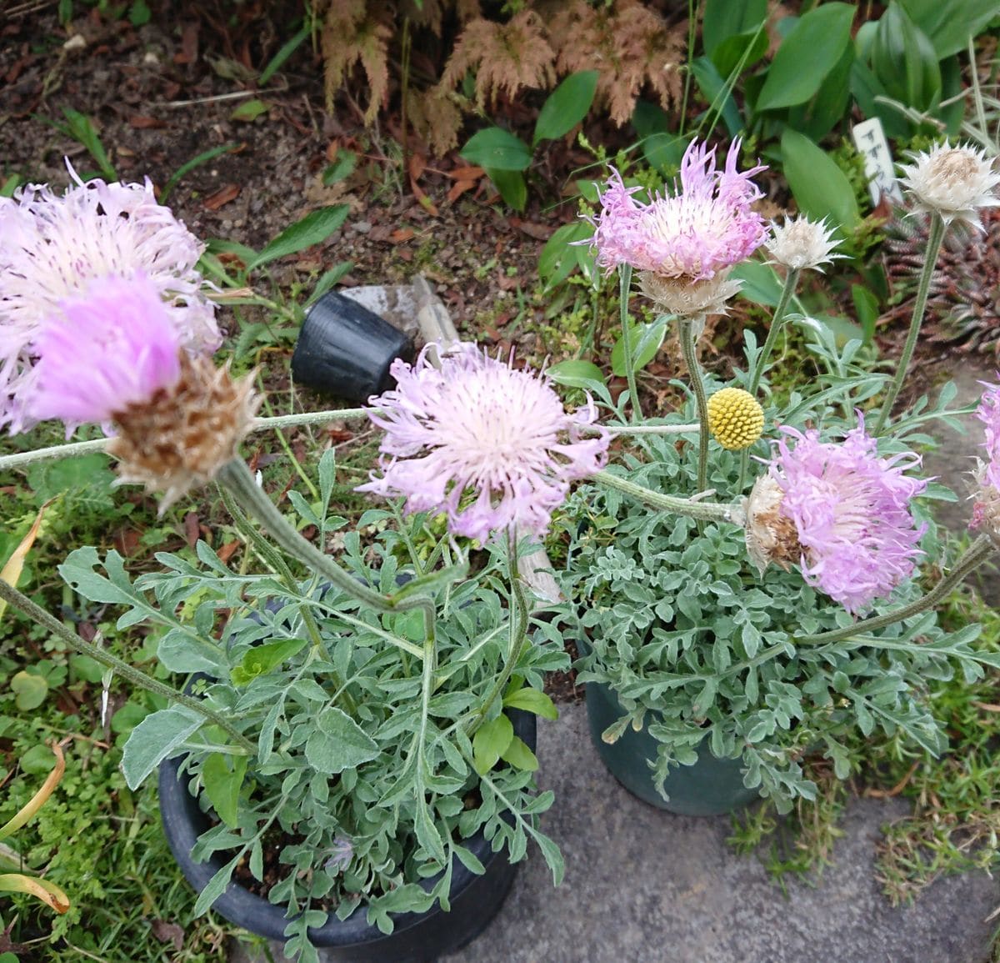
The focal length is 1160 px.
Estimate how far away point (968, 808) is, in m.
0.565
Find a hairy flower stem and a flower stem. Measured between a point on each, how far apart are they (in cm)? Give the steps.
Hairy flower stem: pixel (766, 355), depth ~ 46.1 cm
Flower stem: pixel (914, 319), depth ~ 43.5 cm
Gap across the image ~ 5.1 cm
Depth gap = 46.1 - 43.5 = 2.6 cm
Total distance = sqrt(gap across the image**2 + depth gap**2) = sqrt(5.1**2 + 2.6**2) = 5.7 cm
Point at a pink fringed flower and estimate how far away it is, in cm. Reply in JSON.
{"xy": [480, 443], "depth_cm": 32.8}
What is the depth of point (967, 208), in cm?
41.8
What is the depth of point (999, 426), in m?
0.361
